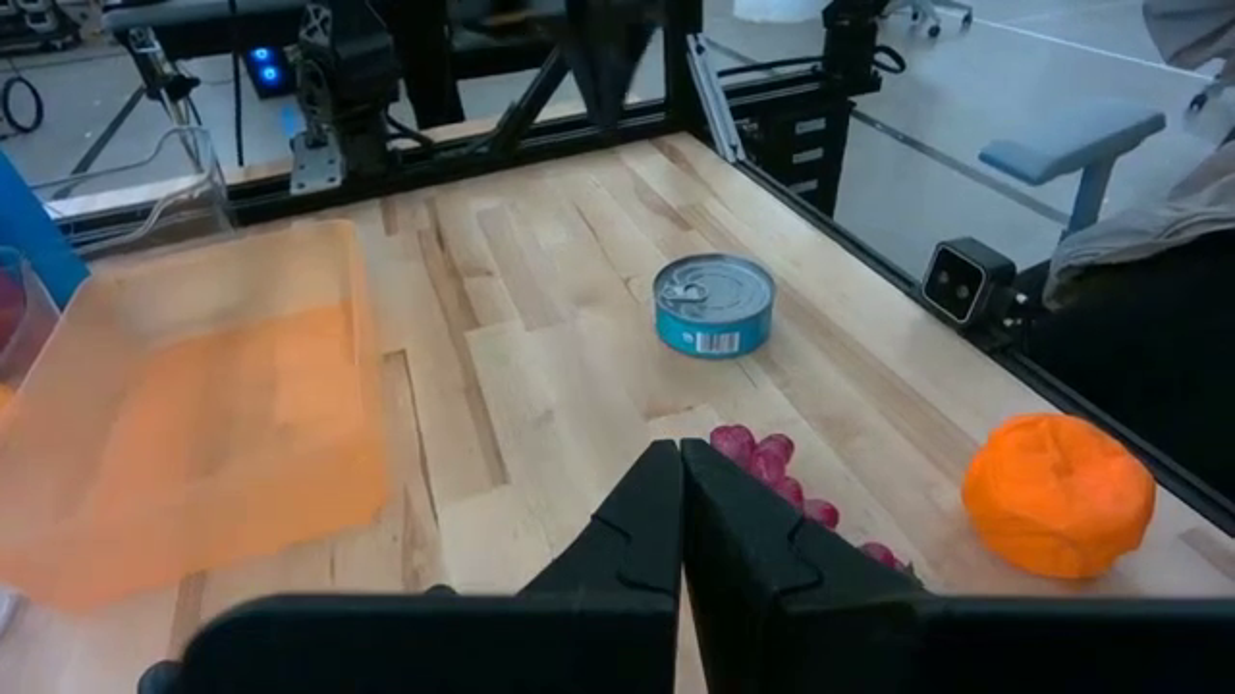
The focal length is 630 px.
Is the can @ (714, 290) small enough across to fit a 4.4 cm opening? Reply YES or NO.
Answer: NO
